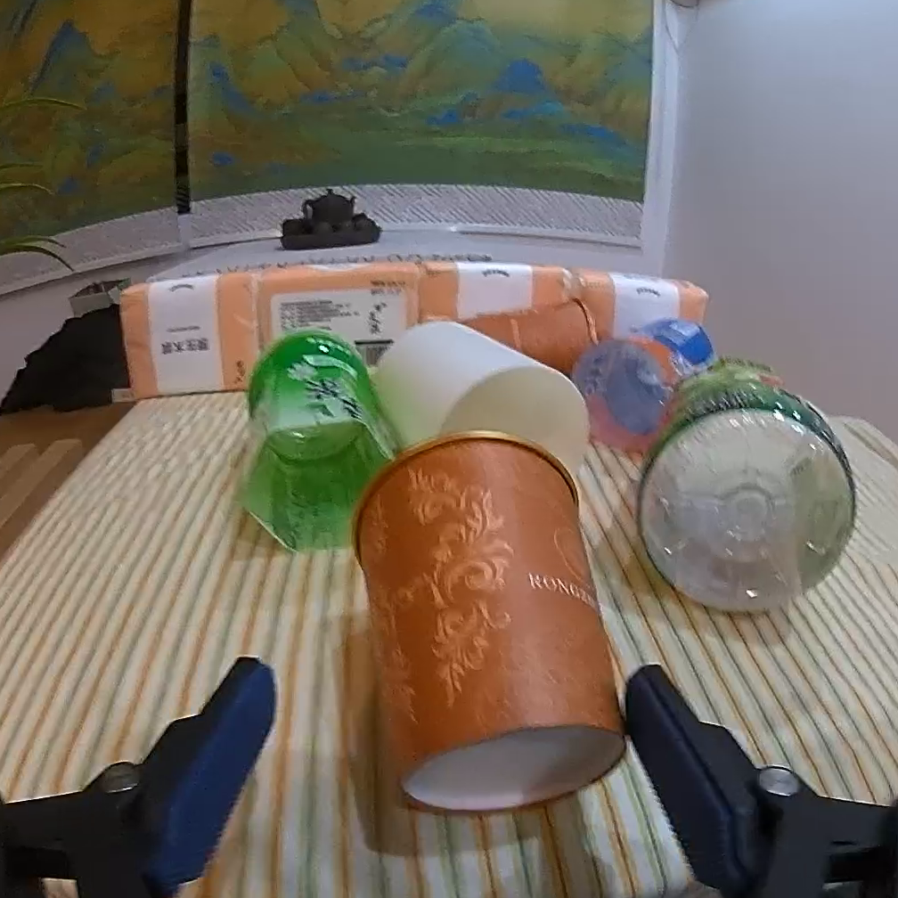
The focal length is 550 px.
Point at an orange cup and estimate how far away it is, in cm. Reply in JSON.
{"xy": [493, 613], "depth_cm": 11.3}
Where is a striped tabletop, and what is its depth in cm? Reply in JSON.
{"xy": [110, 586], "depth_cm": 19.4}
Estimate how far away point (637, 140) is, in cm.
139.0
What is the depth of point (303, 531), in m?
0.21
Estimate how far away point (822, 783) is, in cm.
12.7
